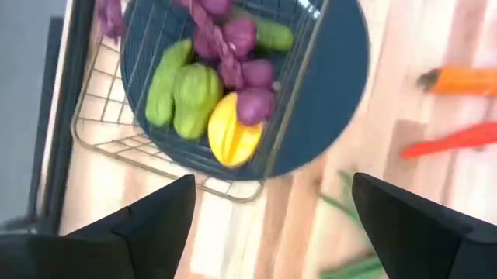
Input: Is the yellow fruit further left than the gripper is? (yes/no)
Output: yes
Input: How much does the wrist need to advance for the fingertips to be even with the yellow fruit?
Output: about 214 millimetres
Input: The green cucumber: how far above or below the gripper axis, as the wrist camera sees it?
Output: 76 millimetres up
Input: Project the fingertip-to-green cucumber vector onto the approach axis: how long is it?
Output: about 279 millimetres
